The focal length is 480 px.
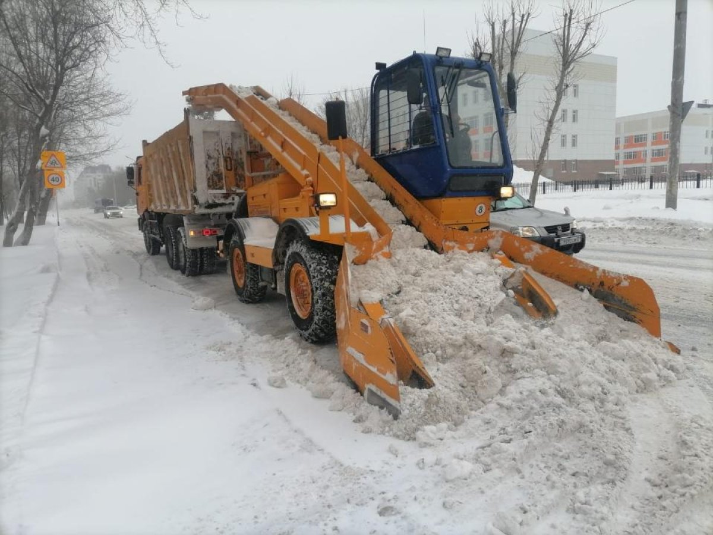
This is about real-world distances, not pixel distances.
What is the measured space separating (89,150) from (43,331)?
25546 millimetres

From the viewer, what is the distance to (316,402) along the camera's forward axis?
12.3ft

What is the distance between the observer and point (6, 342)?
4.73 meters

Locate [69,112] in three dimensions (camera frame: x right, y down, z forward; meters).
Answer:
(-10.87, -5.89, 18.05)

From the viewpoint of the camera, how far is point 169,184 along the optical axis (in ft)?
33.1

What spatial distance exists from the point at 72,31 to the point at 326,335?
12135mm

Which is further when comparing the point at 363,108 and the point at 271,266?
the point at 363,108

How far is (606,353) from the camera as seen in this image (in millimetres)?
3584

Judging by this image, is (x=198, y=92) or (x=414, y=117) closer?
(x=414, y=117)

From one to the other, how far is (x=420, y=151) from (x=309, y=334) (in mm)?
2257

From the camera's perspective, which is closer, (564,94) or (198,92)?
(198,92)

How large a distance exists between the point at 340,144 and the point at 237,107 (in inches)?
171

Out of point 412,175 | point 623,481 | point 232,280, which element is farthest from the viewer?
point 232,280

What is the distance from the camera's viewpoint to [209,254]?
9867mm

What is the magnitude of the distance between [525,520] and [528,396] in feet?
3.06

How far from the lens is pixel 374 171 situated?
5637mm

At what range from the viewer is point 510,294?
13.5 ft

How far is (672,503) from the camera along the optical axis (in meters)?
2.35

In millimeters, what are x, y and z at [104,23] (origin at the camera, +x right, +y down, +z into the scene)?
(-5264, -5090, 9930)

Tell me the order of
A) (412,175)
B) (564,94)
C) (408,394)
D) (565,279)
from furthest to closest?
(564,94), (412,175), (565,279), (408,394)

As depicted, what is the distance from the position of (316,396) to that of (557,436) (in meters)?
1.81

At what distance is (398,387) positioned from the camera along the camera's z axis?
319 cm

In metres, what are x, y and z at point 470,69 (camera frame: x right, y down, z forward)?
(1.26, -2.19, 5.27)
